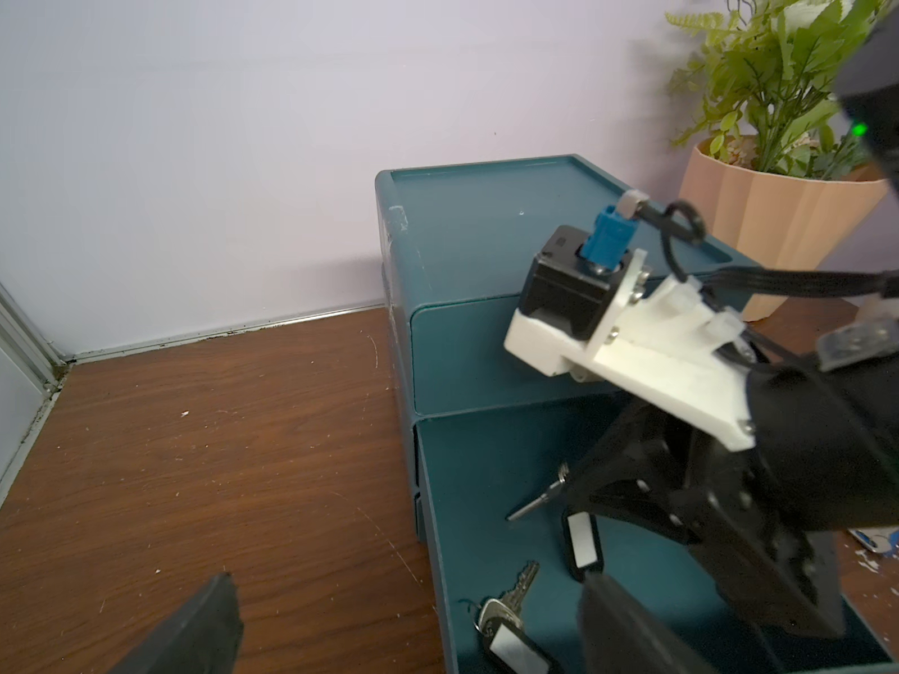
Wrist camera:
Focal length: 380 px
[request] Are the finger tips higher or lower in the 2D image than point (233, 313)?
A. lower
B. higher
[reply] A.
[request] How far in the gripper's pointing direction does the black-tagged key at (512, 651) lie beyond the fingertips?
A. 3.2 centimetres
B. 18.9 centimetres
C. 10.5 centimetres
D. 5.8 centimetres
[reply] D.
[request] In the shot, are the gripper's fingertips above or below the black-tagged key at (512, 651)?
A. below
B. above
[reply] B.
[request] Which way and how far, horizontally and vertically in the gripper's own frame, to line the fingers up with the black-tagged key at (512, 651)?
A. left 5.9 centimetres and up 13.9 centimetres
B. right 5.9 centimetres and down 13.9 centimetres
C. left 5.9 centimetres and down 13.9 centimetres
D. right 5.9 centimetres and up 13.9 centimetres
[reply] B.
